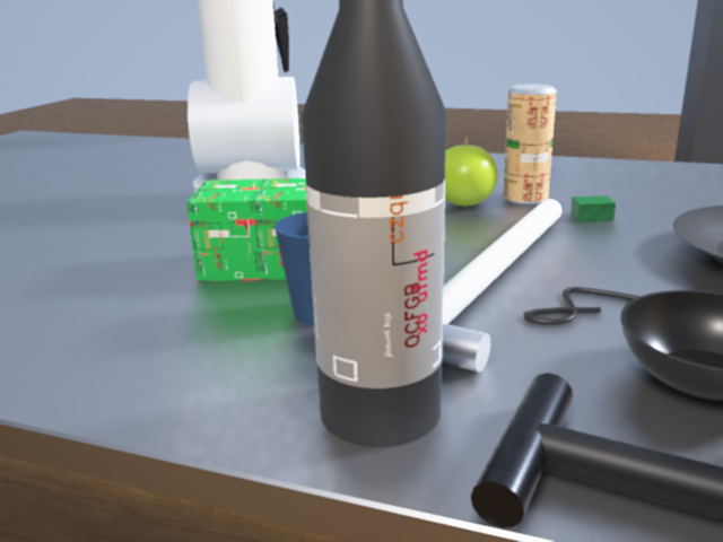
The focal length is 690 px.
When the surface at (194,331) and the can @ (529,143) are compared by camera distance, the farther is the can @ (529,143).
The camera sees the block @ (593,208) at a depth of 30 inches.
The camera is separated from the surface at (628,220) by 30 inches.
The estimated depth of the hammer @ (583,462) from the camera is 14 inches.
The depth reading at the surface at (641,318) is 19 inches.
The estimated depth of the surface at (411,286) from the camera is 14 inches.
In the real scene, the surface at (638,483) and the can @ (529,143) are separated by 20 inches, point to point.
